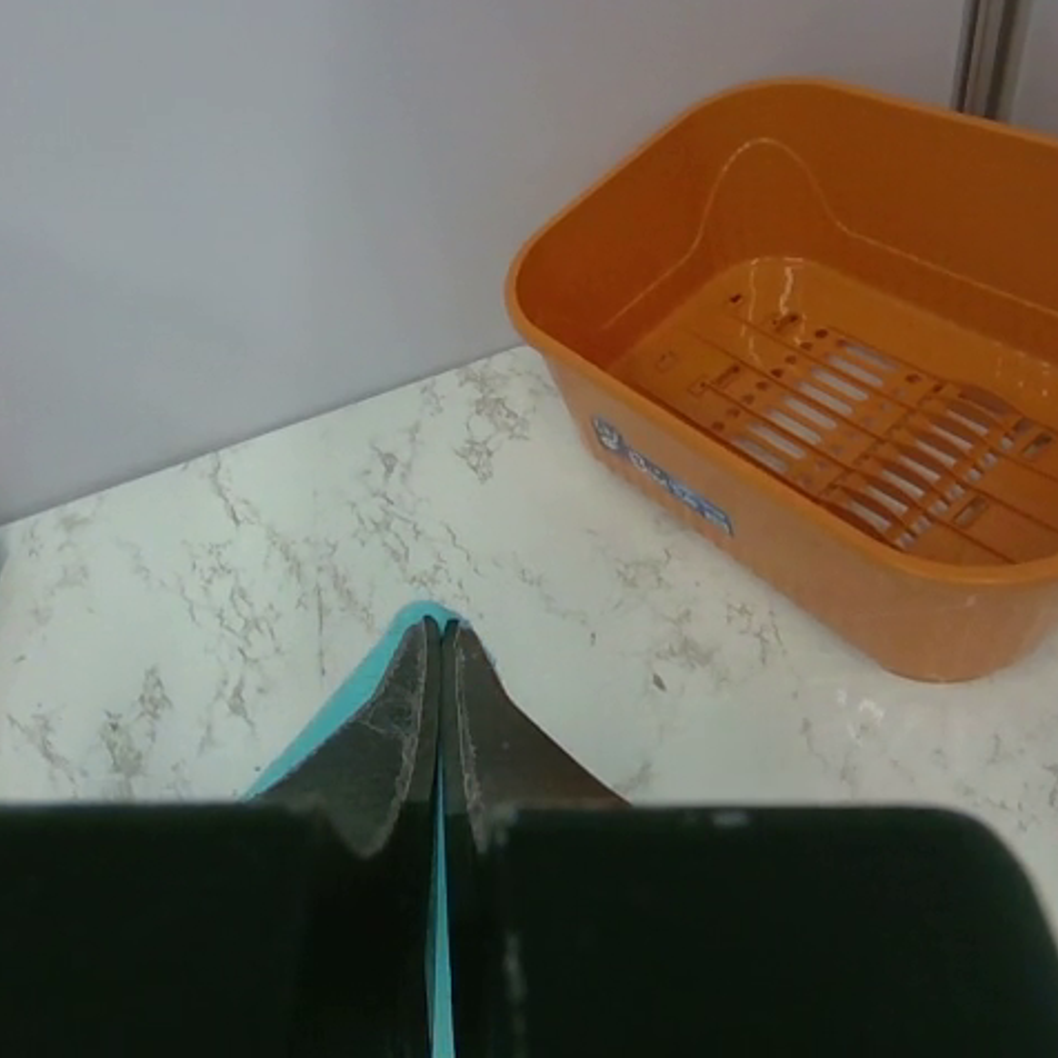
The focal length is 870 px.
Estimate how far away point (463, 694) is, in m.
0.111
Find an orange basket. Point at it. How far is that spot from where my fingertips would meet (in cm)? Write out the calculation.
Where the fingertips would meet: pixel (440, 648), depth: about 14.9 cm
Orange basket: pixel (852, 323), depth: about 64.0 cm
Ahead = object depth - fingertip depth = 64.0 - 14.9 = 49.1 cm
Right of the fingertips: about 29.9 cm
Down from the fingertips: about -17.1 cm
Total distance = sqrt(ahead^2 + right^2 + down^2) = sqrt(49.1^2 + 29.9^2 + (-17.1)^2) = 60.0 cm
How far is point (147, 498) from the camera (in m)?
0.829
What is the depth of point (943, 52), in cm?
60.3
